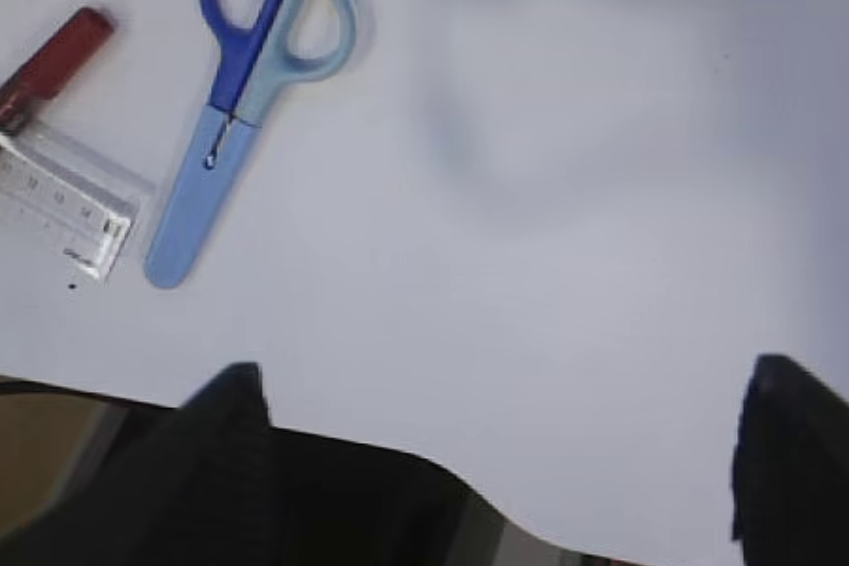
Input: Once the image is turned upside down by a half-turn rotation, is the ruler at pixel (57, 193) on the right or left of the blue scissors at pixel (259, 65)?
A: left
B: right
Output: B
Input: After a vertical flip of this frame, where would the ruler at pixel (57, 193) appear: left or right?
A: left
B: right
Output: A
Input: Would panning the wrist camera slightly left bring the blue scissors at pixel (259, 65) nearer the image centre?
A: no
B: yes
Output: B
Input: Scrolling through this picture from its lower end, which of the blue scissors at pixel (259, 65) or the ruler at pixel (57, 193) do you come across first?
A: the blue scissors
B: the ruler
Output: B
